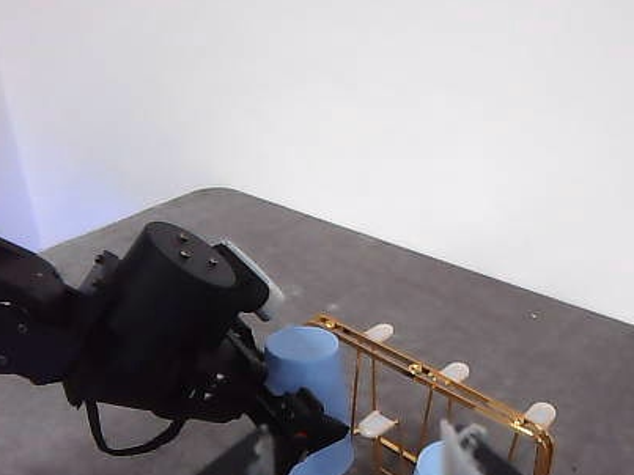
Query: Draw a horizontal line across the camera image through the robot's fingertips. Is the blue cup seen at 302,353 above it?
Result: yes
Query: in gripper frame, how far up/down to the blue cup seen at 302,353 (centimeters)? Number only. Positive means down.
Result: 11.9
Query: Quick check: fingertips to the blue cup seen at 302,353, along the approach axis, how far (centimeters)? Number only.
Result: 29.6
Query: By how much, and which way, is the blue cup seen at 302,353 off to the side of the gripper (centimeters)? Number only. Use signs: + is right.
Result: -4.2
